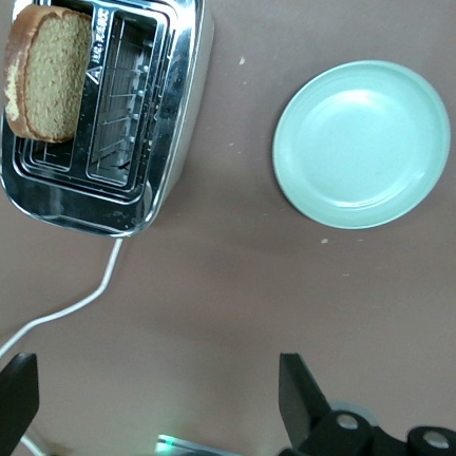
Gripper shoves the metal toaster sideways, camera view: which way does it go, left or right?
Answer:
left
To open up the sideways distance to the metal toaster, should the arm shift right or left as seen by the wrist camera?
Answer:
right
